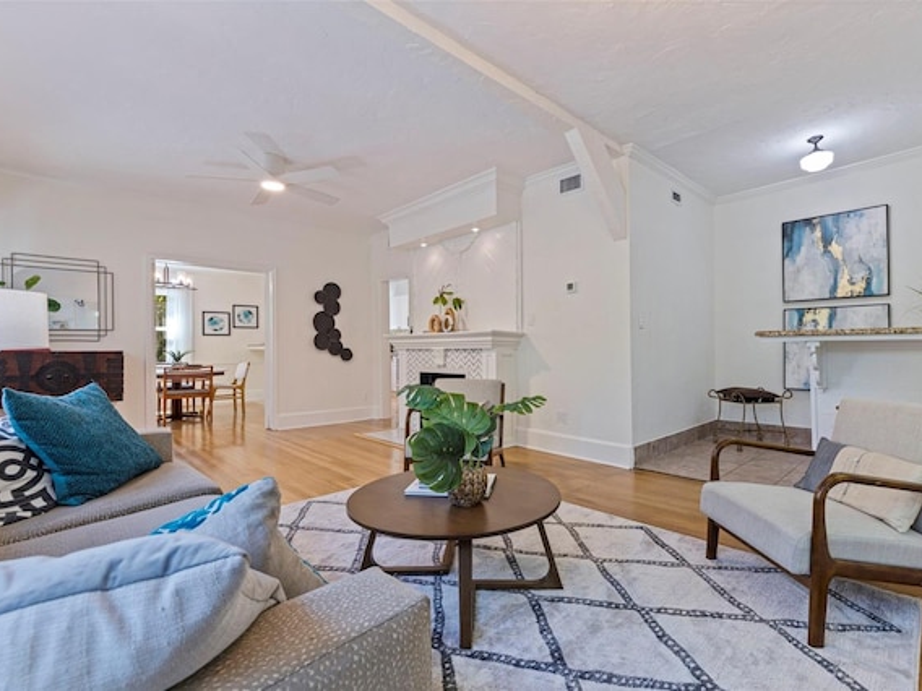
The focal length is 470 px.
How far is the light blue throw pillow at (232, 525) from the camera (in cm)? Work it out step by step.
Edge pixels: (155, 533), (269, 478)
Actual size ~ 25.5 cm
Apparent size = sqrt((269 - 155)**2 + (533 - 478)**2) = 127 px
Depth = focal length * actual size / apparent size = 470 * 25.5 / 127 = 94.4 cm
